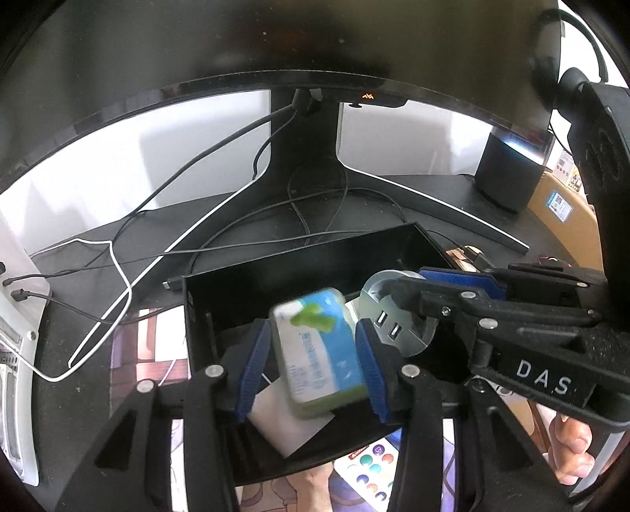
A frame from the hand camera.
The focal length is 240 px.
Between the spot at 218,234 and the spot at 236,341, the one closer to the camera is the spot at 236,341.
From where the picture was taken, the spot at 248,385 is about 7.9 centimetres away.
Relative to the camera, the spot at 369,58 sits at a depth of 10.7 centimetres.
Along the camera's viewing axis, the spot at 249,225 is 28.5 centimetres out.
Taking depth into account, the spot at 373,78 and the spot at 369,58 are 1.4 centimetres apart.
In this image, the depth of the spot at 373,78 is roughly 11.7 centimetres.
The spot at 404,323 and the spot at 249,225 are 21.4 centimetres apart.
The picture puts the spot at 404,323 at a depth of 13.9 centimetres.
